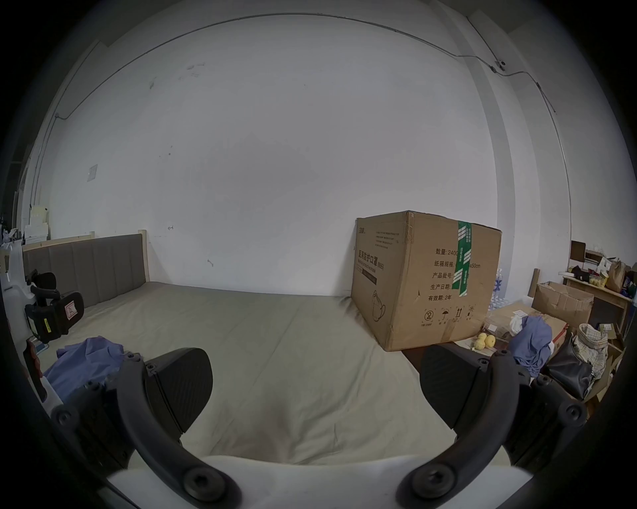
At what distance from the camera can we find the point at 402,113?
3.380 ft

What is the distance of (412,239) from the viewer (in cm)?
54.8

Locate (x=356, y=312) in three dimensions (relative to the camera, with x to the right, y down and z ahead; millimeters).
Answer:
(198, 300, 942)

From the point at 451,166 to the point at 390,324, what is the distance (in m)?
1.306

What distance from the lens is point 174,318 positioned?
650 millimetres

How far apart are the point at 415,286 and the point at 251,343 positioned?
0.598 metres

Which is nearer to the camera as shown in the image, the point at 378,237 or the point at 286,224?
the point at 378,237

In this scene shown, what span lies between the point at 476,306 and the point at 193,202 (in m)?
1.662

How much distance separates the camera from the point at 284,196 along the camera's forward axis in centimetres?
108.3

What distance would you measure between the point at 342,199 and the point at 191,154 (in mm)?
1085

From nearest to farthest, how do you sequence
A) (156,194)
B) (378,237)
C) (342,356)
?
(342,356) < (378,237) < (156,194)

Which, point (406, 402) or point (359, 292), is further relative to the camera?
point (359, 292)

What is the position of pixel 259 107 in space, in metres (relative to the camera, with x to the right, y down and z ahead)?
(-0.399, -0.991, 0.972)

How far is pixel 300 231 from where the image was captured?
3.676ft

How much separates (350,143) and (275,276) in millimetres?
969

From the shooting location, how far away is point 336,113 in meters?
1.016

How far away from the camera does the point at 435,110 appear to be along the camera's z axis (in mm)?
1029

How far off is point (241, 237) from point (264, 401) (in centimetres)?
94.1

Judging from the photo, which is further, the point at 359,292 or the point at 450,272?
the point at 359,292

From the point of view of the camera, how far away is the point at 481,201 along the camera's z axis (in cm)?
116.8

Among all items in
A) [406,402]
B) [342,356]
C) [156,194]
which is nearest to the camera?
[406,402]

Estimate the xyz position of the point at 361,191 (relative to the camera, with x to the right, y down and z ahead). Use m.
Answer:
(0.267, -0.398, 1.109)

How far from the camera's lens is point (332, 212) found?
1.118m
